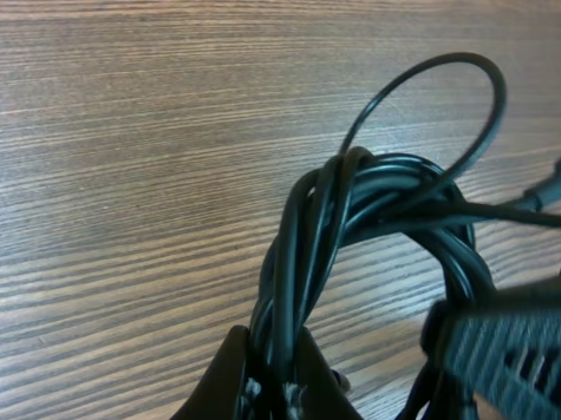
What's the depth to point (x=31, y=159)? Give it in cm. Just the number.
19.1
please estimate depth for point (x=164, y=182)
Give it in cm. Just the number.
21.6
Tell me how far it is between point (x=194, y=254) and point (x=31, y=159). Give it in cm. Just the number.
9.7
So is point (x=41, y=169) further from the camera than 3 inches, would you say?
yes
